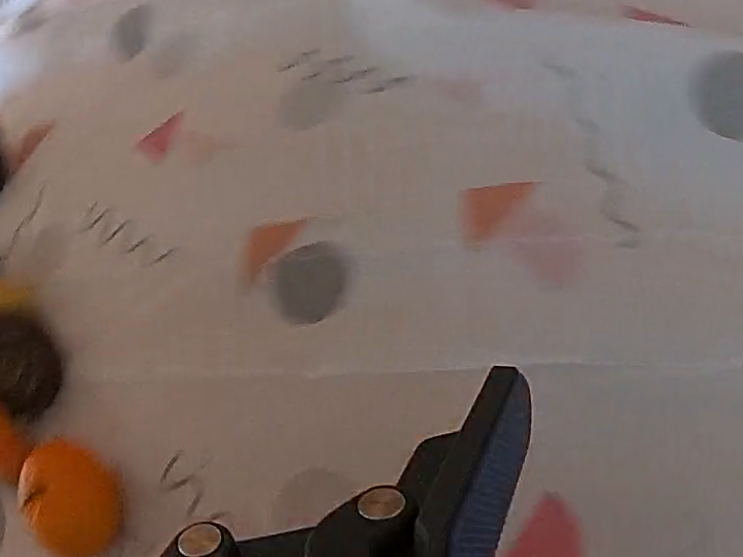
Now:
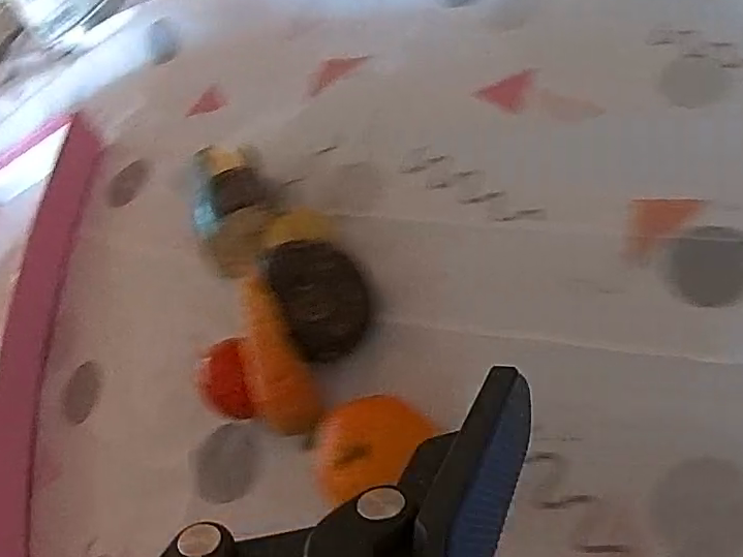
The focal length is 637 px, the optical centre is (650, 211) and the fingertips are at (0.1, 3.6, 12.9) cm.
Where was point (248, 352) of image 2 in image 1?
out of view
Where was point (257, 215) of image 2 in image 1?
out of view
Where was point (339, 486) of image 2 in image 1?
[38, 527]
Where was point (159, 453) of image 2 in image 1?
out of view
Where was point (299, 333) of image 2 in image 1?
[4, 396]
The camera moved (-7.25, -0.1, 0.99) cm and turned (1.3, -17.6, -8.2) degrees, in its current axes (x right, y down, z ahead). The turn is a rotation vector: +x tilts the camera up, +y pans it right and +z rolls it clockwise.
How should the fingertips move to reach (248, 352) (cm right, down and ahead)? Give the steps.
In image 1: out of view, so can't triangulate
Estimated depth ≈ 16.4 cm
Right of the camera ≈ -12.4 cm
Down from the camera ≈ 4.3 cm
Offset = (right, down, depth) − fingertips = (-12.4, 4.3, 16.4) − (0.1, 3.6, 12.9) = (-12.5, 0.7, 3.5) cm
Would closing now pinch that exact spot? no
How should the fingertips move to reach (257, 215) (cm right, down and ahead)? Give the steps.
In image 1: out of view, so can't triangulate
Estimated depth ≈ 20.1 cm
Right of the camera ≈ -14.4 cm
Down from the camera ≈ 0.1 cm
Offset = (right, down, depth) − fingertips = (-14.4, 0.1, 20.1) − (0.1, 3.6, 12.9) = (-14.5, -3.5, 7.2) cm
Would closing now pinch that exact spot? no
